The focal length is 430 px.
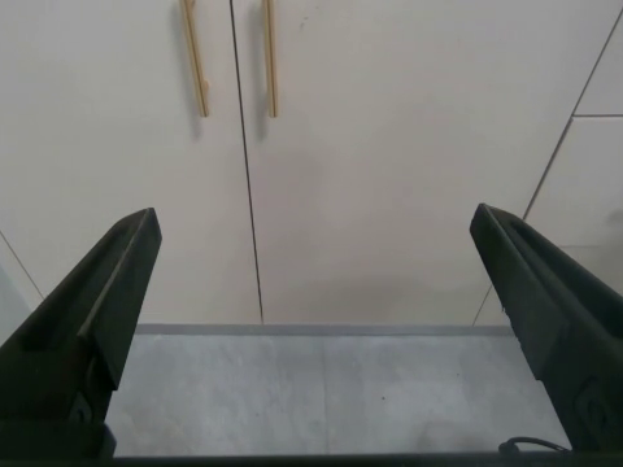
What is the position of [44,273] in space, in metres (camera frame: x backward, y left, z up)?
(-0.705, 0.467, -0.069)

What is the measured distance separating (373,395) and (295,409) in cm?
15.5

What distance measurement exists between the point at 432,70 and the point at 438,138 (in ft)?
0.30

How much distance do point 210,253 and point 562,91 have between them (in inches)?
20.98

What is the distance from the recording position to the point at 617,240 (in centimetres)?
69.0

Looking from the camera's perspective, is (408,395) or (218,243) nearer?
(218,243)

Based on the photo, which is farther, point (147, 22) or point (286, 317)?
point (286, 317)

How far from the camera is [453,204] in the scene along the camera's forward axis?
0.63 meters

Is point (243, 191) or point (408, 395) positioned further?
point (408, 395)

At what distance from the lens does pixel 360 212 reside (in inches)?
25.02

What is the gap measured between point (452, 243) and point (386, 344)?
0.32m

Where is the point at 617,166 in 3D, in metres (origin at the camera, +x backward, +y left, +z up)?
(-0.596, -0.413, 0.091)

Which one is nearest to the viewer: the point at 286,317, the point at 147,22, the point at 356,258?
the point at 147,22

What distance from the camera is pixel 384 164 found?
580 mm

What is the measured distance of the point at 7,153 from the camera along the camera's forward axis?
1.799 ft

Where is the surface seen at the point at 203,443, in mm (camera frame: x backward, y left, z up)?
(-759, 201, -386)

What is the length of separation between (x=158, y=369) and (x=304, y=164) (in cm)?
55.9

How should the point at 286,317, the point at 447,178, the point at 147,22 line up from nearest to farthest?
the point at 147,22 → the point at 447,178 → the point at 286,317

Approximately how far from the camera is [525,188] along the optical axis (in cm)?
61.7

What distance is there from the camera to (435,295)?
77.6 cm

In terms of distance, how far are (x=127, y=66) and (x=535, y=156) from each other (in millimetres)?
528

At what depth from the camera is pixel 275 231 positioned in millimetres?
656

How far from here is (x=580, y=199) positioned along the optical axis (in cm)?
63.2
